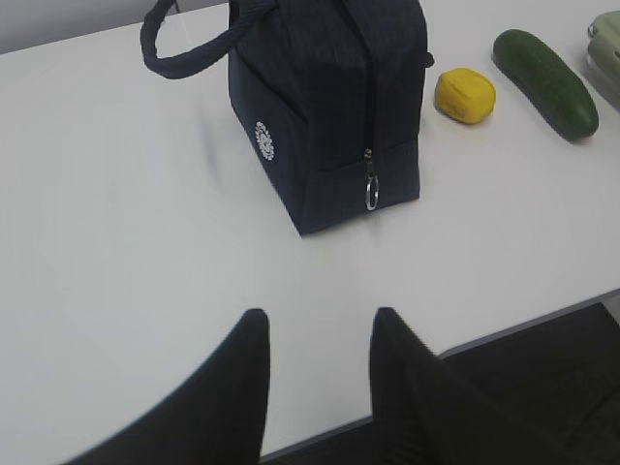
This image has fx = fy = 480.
Seen from the camera, the surface at column 590, row 127 lies at a depth of 0.485 m.
The direct distance between the surface at column 419, row 84 and the surface at column 406, row 273 works out to 0.163 m.
The surface at column 95, row 180 has a depth from the camera of 0.517 m.
The camera sees the surface at column 254, row 190 at a depth of 0.493 m.
The surface at column 263, row 271 sits 0.437 m from the camera.
